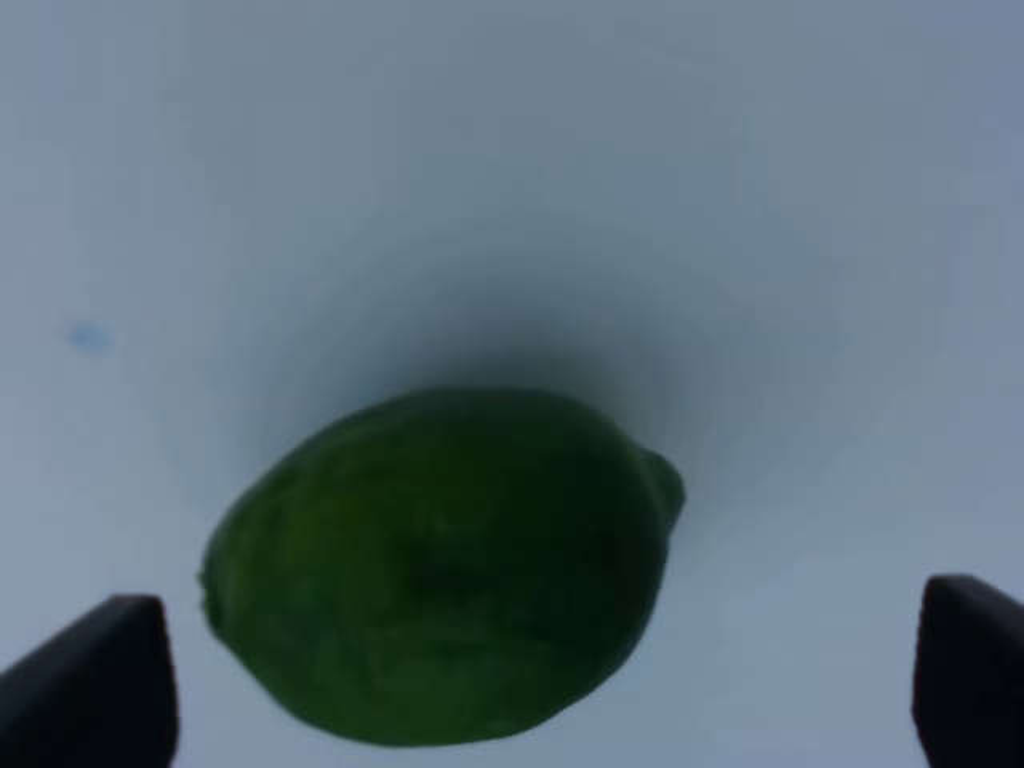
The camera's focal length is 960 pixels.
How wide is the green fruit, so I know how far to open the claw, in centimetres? around 8.1 centimeters
